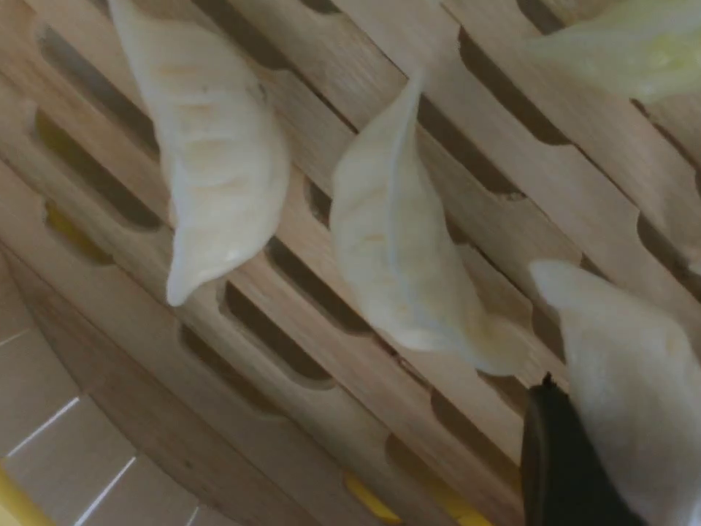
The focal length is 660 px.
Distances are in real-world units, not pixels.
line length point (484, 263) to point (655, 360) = 45 mm.
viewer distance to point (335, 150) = 135 mm.
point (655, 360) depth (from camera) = 102 mm.
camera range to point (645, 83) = 118 mm.
